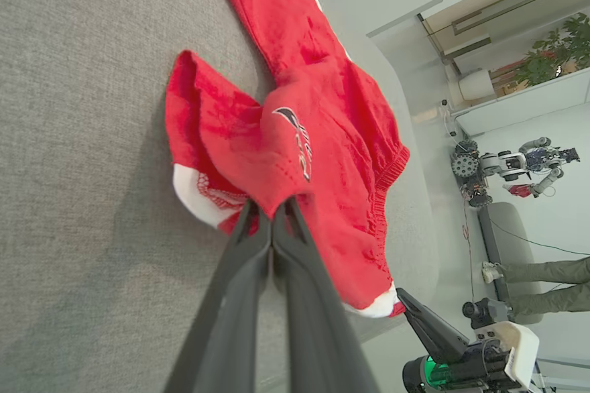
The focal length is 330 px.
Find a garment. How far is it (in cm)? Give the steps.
Position in the image: (583, 296)
Opposite edges: (553, 261), (557, 311)
Size in pixels = √((557 − 553)² + (311 − 261)²) = 50 px
Real size ≈ 34.0 cm
Distance = focal length × real size / size in pixels = 330 × 34.0 / 50 = 224.4 cm
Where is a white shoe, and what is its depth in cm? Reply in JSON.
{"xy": [491, 273], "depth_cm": 247.0}
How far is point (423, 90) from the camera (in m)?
2.695
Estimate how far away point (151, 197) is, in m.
0.163
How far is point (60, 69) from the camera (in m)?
0.137
